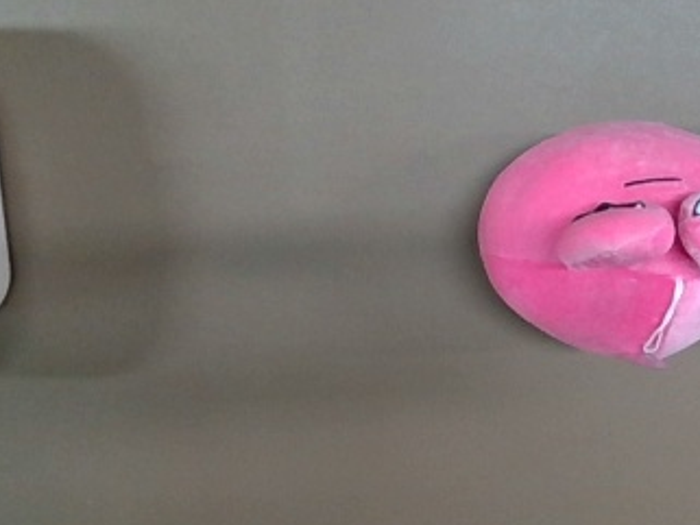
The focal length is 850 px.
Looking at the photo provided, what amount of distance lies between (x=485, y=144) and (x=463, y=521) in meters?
0.30

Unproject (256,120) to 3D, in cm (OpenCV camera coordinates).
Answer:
(-6.6, -10.2, 63.6)

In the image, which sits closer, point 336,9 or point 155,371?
point 336,9

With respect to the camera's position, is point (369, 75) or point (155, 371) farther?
point (155, 371)

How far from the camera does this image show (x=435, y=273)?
2.072 ft

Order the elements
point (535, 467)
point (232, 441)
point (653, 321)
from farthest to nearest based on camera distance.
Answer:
point (232, 441)
point (535, 467)
point (653, 321)

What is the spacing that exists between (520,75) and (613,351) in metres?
0.21

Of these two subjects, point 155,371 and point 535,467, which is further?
point 155,371

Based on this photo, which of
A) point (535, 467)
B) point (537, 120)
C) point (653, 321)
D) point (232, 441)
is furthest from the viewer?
point (232, 441)

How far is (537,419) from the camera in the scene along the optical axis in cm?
63.8

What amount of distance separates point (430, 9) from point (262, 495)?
0.40 meters

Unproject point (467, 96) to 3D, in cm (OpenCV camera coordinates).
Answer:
(8.5, -11.8, 60.2)

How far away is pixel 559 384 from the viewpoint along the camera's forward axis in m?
0.63

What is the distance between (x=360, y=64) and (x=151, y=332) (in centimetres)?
26.3

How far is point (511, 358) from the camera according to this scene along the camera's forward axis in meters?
0.63

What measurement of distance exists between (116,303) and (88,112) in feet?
0.48

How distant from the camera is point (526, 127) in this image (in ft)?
1.96

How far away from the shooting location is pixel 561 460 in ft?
2.10

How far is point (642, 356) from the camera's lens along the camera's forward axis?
0.50 meters

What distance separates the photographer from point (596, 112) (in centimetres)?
58.7

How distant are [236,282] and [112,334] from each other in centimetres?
11.0

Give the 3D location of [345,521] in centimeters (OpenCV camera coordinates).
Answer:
(-0.3, 21.1, 68.4)

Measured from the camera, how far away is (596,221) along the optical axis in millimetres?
434
